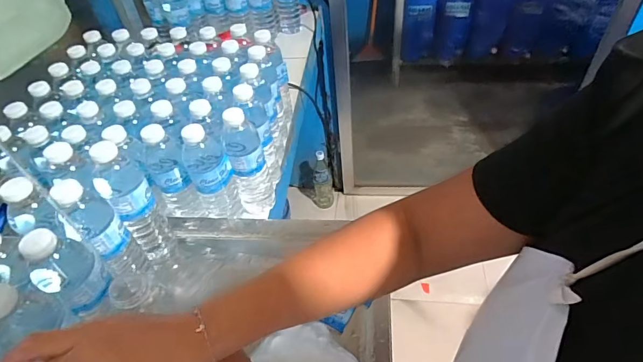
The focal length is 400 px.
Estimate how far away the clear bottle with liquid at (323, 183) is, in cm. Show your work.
Opposite edges: (321, 150), (323, 209)
Real size ≈ 25.2 cm
Size in pixels = √((323 − 321)² + (209 − 150)²) = 59 px
Distance from the camera = focal length × real size ÷ size in pixels = 400 × 25.2 ÷ 59 = 170.8 cm
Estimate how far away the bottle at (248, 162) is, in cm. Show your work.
Opposite edges: (232, 107), (263, 218)
Real size ≈ 19.2 cm
Size in pixels = √((263 − 232)² + (218 − 107)²) = 115 px
Distance from the camera = focal length × real size ÷ size in pixels = 400 × 19.2 ÷ 115 = 66.8 cm
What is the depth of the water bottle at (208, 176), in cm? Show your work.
Opposite edges: (187, 124), (232, 218)
Real size ≈ 16.4 cm
Size in pixels = √((232 − 187)² + (218 − 124)²) = 104 px
Distance from the camera = focal length × real size ÷ size in pixels = 400 × 16.4 ÷ 104 = 63.1 cm
